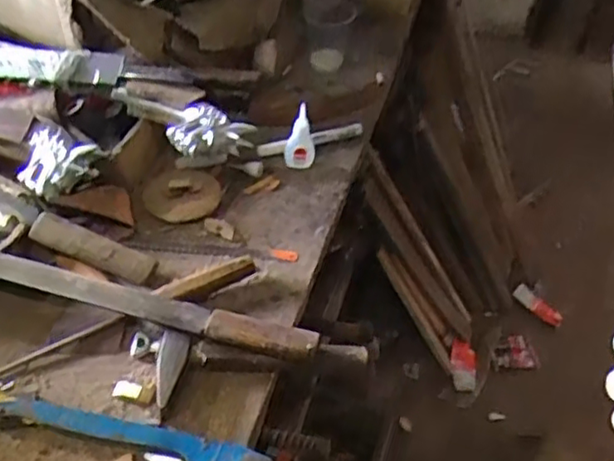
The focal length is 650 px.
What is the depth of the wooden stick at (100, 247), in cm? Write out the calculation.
Endpoints: (33, 223), (150, 274)
True size: about 12.8 cm
Apparent size = sqrt((150 - 33)^2 + (274 - 223)^2) = 128 px
Distance from the camera = focal length * true size / apparent size = 650 * 12.8 / 128 = 65.0 cm
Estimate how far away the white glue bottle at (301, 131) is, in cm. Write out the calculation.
Endpoints: (305, 102), (287, 166)
True size: about 8.0 cm
Apparent size = sqrt((305 - 287)^2 + (166 - 102)^2) = 66 px
Distance from the camera = focal length * true size / apparent size = 650 * 8.0 / 66 = 78.8 cm
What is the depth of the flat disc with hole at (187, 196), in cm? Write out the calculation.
Endpoints: (142, 195), (222, 195)
True size: about 9.3 cm
Apparent size = 222 - 142 = 80 px
Distance from the camera = focal length * true size / apparent size = 650 * 9.3 / 80 = 75.6 cm
